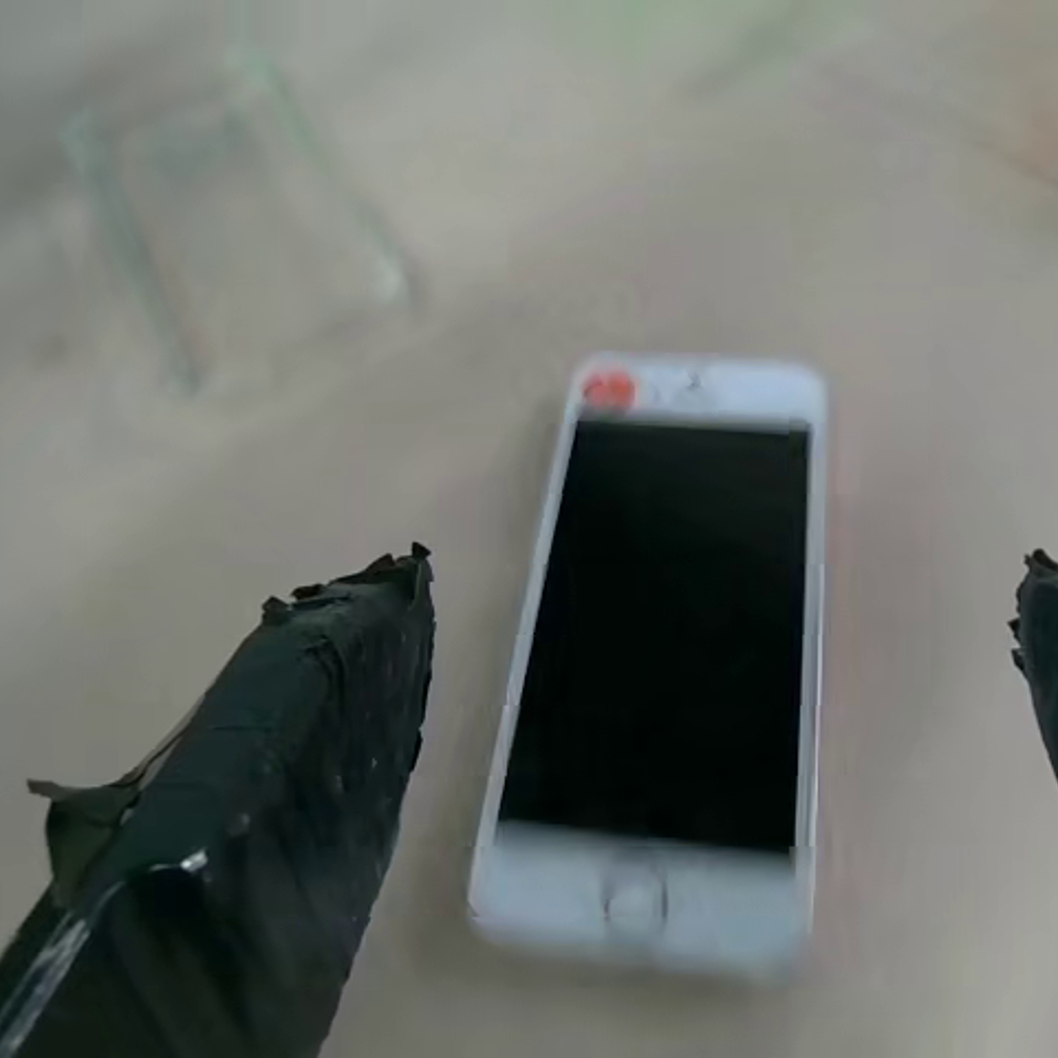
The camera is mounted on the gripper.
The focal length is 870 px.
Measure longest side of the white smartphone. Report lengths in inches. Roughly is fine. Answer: 5in
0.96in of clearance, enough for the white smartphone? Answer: No
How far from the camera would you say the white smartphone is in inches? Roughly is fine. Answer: 5in
